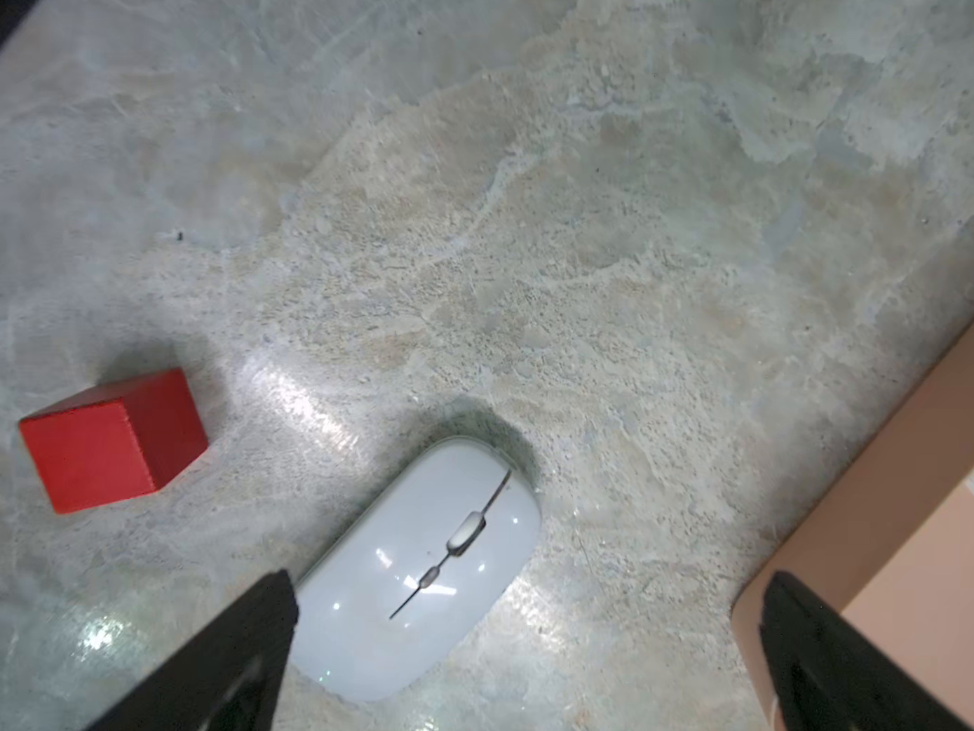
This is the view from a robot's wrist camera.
If a sheet slid horizontally across the camera's lens and covered the small red block at pixel (115,440) before the white mouse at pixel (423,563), which side did it come in from, left or right? -> Left
Which way, left or right in the camera's view, would the white mouse move if kicked on the side turned away from the small red block at pixel (115,440)? -> Left
If you read the image row by row starting at the top edge, which of the white mouse or the small red block at pixel (115,440) comes up first? -> The small red block
